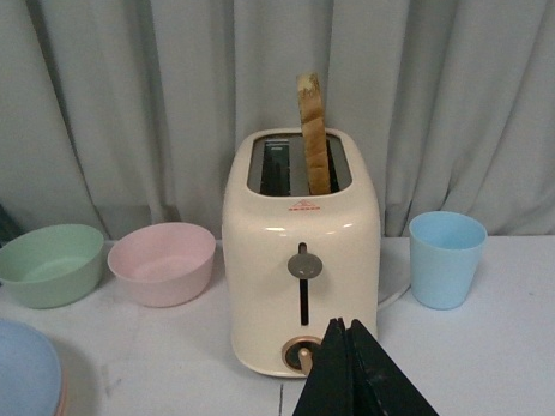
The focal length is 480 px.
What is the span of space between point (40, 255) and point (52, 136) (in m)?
0.15

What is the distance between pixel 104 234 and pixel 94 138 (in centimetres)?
13.5

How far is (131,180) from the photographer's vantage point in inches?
22.67

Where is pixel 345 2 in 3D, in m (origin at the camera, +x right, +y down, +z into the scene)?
(0.064, -0.190, 0.446)

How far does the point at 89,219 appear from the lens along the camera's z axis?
1.990 ft

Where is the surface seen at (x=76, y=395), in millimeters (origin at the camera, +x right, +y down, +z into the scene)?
(-177, 165, 416)

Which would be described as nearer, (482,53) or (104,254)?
(482,53)

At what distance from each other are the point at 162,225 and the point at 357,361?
519 millimetres

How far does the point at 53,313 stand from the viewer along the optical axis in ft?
1.69

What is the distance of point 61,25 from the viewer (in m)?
0.49

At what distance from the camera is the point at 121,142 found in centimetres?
54.9

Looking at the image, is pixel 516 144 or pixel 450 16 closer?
pixel 450 16

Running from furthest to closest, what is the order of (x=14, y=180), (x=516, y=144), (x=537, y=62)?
1. (x=14, y=180)
2. (x=516, y=144)
3. (x=537, y=62)

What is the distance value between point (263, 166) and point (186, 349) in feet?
0.63

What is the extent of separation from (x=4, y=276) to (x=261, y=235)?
0.34 m

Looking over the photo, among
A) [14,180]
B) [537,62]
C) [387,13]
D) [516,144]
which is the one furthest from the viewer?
[14,180]

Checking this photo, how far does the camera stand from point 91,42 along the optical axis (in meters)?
0.49

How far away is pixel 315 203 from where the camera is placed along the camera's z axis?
367mm

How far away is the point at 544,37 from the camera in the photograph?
0.47 metres

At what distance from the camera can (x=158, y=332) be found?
0.48m

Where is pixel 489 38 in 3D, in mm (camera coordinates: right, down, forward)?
(205, -164, 460)

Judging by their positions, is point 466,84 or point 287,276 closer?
point 287,276

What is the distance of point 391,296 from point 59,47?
0.43 meters
